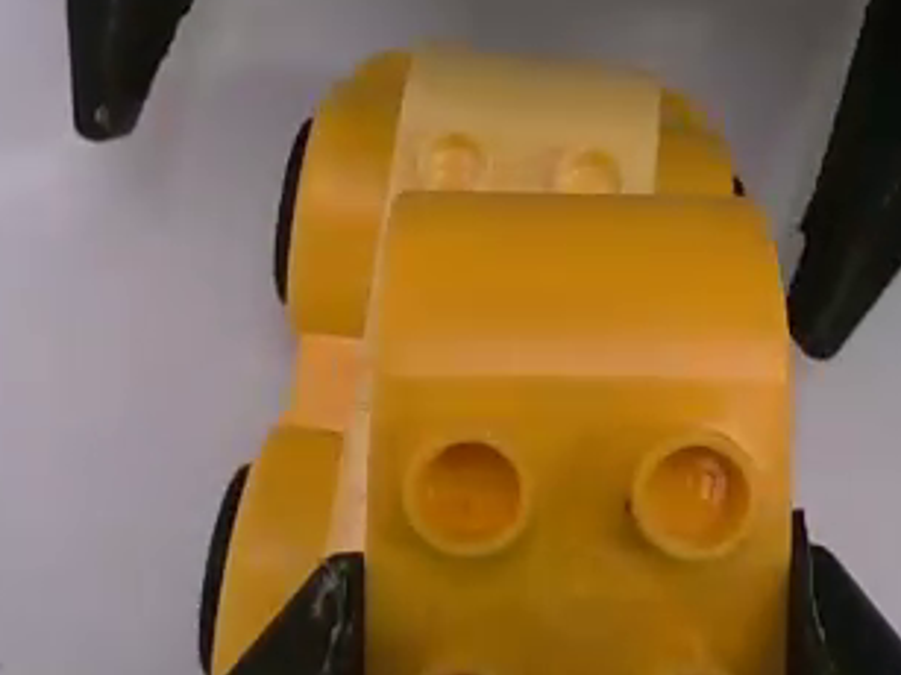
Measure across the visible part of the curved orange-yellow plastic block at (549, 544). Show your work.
Actual size ≈ 3.1 cm
Endpoints: (365, 544), (788, 544)
Size in the image = 788 − 365 = 423 px
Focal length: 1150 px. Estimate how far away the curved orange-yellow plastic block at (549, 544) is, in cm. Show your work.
Distance = focal length × actual size / size in the image = 1150 × 3.1 / 423 = 8.4 cm
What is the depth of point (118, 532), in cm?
15.8
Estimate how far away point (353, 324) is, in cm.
14.6
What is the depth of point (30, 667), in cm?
15.1
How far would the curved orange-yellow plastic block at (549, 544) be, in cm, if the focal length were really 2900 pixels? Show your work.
Distance = focal length × actual size / size in the image = 2900 × 3.1 / 423 = 21.3 cm
